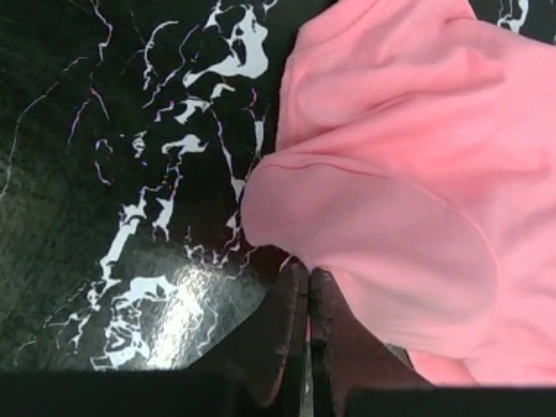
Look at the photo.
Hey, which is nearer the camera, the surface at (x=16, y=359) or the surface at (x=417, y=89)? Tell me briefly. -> Closer: the surface at (x=16, y=359)
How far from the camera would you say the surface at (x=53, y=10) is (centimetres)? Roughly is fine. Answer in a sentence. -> The depth is 28 centimetres.
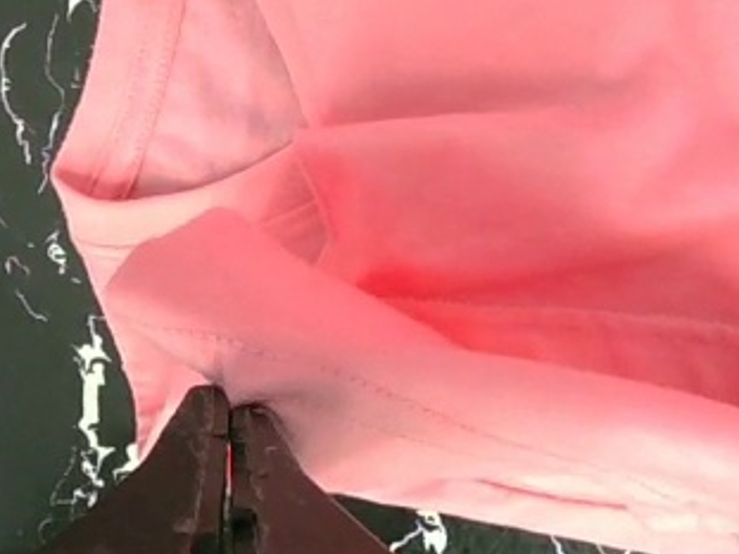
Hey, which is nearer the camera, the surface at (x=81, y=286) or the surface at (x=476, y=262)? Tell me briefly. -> Closer: the surface at (x=476, y=262)
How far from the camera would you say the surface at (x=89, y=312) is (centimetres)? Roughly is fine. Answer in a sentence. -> The depth is 28 centimetres.
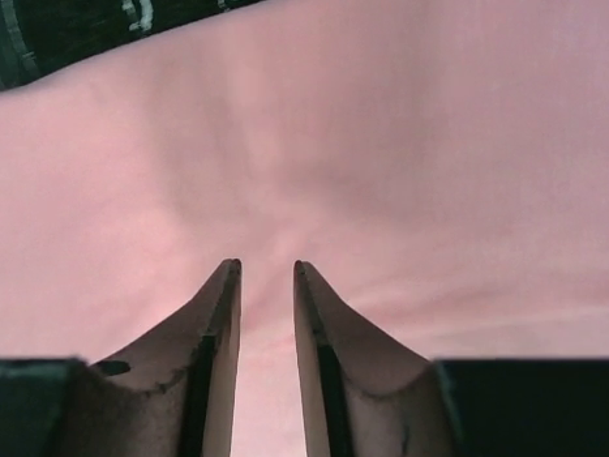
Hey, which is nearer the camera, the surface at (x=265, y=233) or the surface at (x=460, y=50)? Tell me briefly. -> Closer: the surface at (x=460, y=50)
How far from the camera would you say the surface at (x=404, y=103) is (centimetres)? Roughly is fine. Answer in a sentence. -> The depth is 16 centimetres.
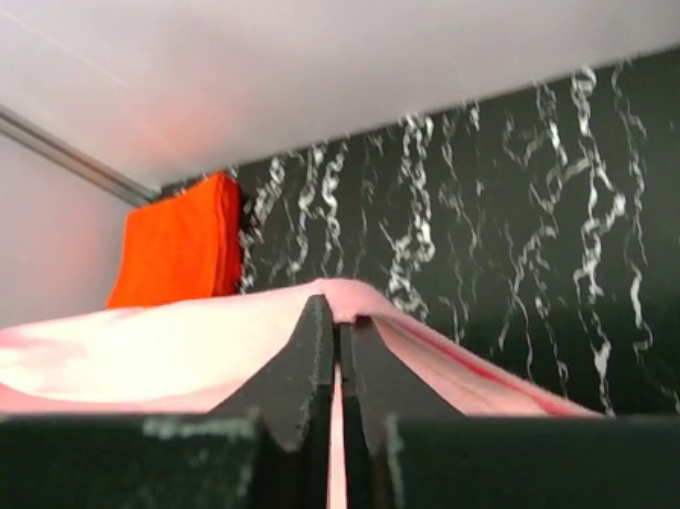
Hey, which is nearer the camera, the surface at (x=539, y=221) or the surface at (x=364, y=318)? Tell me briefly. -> Closer: the surface at (x=364, y=318)
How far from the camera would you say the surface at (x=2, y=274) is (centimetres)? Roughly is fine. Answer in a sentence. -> The depth is 87 centimetres.
